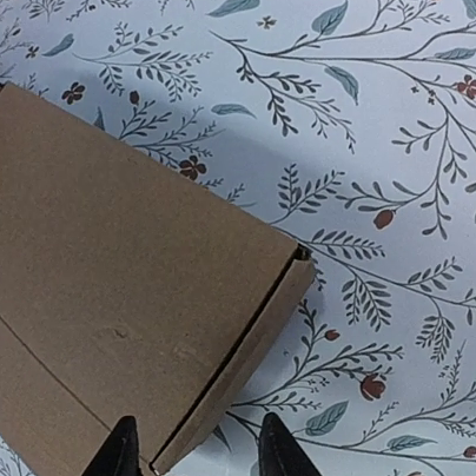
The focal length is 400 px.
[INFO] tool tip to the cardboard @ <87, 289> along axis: 6.3 cm.
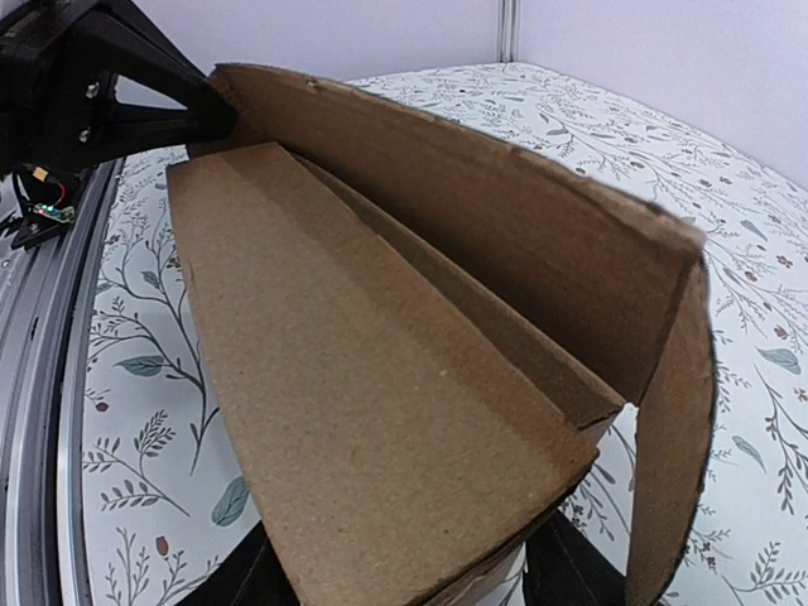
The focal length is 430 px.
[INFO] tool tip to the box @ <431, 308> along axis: 2.1 cm.
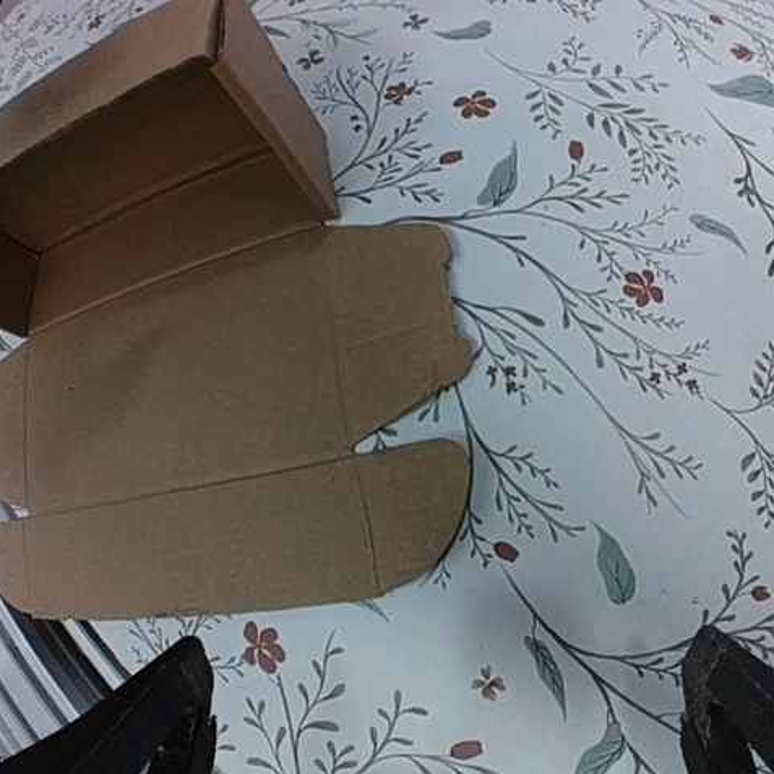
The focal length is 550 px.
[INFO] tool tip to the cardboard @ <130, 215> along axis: 18.4 cm.
